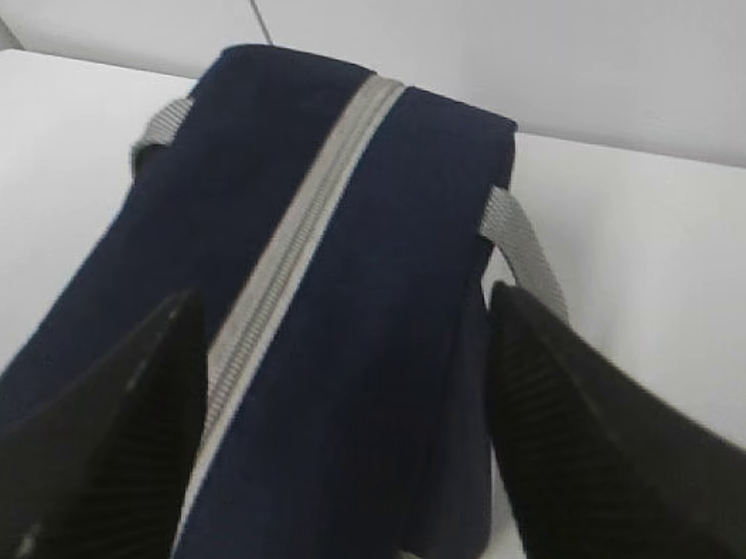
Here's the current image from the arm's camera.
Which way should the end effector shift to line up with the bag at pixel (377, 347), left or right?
Right
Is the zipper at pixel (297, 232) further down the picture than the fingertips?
No
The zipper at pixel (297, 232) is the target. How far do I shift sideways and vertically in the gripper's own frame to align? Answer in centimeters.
1.3cm left, 2.9cm down
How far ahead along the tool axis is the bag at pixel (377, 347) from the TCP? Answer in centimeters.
~6.0cm
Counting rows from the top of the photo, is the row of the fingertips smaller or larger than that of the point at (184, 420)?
Smaller
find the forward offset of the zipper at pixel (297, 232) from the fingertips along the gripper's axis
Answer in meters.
~0.096m
